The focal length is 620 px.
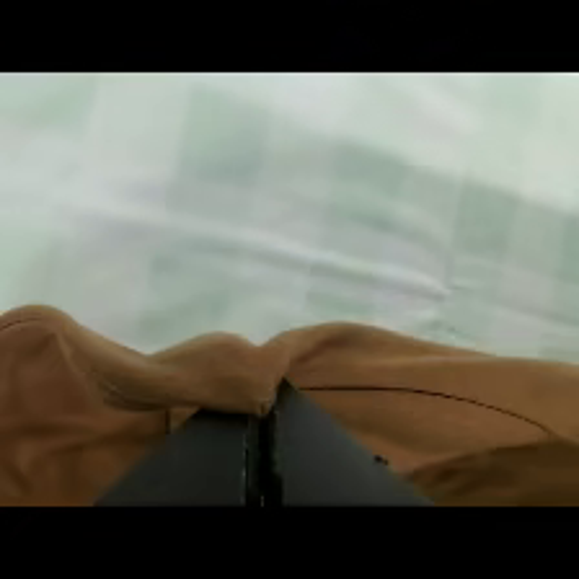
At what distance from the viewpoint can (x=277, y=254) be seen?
30.9 centimetres

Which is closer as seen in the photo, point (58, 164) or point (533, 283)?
point (58, 164)

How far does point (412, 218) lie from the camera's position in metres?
0.34

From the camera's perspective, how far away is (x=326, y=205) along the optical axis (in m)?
0.32

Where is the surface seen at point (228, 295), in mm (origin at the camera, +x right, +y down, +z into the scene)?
(-20, -2, 300)

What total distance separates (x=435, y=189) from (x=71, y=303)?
0.655 ft

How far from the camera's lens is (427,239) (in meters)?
0.34

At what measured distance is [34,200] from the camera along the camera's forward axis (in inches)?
10.32

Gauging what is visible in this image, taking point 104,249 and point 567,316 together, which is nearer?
point 104,249

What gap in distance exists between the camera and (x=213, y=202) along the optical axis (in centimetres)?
29.5

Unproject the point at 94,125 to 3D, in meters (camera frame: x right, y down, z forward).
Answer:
(-0.076, -0.076, 0.270)

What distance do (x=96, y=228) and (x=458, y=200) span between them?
7.74 inches

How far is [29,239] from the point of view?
0.26m

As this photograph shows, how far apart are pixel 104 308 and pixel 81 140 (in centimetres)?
7.4

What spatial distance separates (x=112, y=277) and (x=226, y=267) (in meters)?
0.05

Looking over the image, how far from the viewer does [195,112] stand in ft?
0.94

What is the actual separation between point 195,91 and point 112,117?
4.1 centimetres

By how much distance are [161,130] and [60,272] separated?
0.257 feet

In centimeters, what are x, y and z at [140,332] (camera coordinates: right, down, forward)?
(-5.9, 1.5, 28.4)

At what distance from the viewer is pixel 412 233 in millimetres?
337
